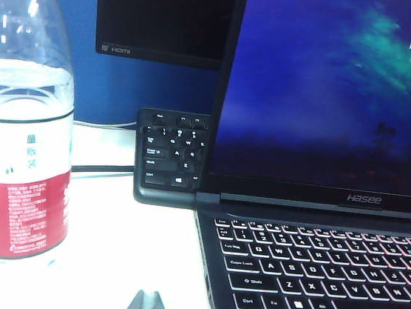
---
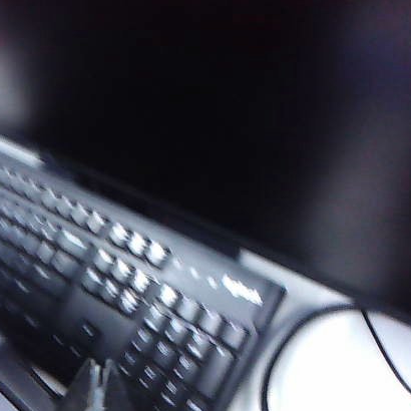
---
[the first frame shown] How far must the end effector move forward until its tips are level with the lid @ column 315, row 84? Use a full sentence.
The approach-axis offset between the TCP and the lid @ column 315, row 84 is 224 millimeters.
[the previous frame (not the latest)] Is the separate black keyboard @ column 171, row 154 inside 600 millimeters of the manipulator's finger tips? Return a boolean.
true
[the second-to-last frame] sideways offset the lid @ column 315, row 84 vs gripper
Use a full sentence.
The side offset from the fingertips to the lid @ column 315, row 84 works out to 124 millimeters to the right.
